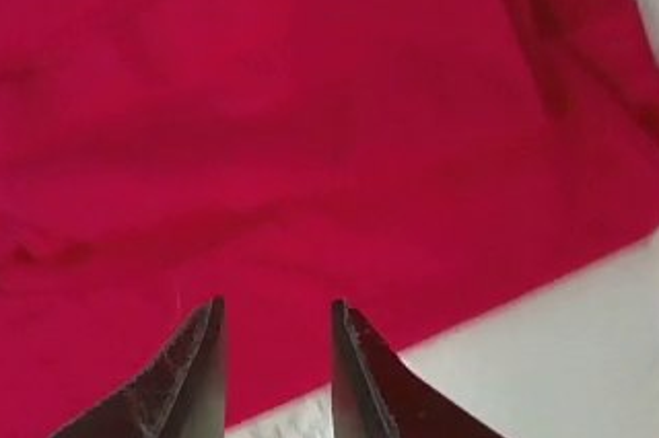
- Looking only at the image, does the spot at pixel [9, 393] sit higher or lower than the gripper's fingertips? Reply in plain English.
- In the image, the spot at pixel [9, 393] appears lower than the gripper's fingertips.
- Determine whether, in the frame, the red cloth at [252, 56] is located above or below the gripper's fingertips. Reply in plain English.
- The red cloth at [252, 56] appears above the gripper's fingertips in the frame.
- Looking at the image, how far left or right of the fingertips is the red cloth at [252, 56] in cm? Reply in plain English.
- My estimate is 0.9 centimeters left.
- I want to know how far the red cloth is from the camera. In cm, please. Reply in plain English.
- Depth: 26.9 centimeters.
